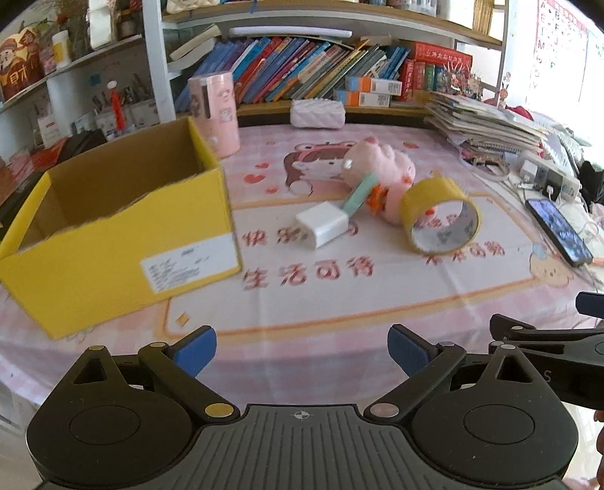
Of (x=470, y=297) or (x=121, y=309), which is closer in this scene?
(x=121, y=309)

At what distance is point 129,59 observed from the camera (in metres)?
0.635

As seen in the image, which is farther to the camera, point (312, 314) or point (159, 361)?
point (312, 314)

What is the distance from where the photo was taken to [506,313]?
24.0 centimetres

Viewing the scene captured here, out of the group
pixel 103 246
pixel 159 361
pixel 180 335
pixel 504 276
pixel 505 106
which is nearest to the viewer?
pixel 159 361

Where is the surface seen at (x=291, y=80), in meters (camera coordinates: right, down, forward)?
(-0.031, -0.477, 0.634)

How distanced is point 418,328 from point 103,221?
279 millimetres

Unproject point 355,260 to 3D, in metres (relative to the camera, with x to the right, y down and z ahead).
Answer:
(0.055, 0.000, 0.297)

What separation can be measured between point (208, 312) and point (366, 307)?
0.146 metres

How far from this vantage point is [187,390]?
67 mm

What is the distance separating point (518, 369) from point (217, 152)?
1.731 ft

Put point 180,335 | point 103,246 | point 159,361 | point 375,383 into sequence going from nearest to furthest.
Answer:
1. point 159,361
2. point 103,246
3. point 180,335
4. point 375,383

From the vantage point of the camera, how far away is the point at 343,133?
1.909ft

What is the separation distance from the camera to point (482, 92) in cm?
62.6

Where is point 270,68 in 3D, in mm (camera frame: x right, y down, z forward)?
(-85, -497, 602)

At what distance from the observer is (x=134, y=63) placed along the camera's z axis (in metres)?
0.648

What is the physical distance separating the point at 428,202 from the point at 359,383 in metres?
0.191

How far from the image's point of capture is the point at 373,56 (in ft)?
1.951

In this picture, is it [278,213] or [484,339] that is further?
[278,213]

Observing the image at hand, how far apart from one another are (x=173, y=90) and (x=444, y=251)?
0.721 meters

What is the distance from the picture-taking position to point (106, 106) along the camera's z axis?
0.660 m

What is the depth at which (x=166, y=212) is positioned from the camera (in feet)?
0.654

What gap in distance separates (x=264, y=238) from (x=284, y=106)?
1.584 feet
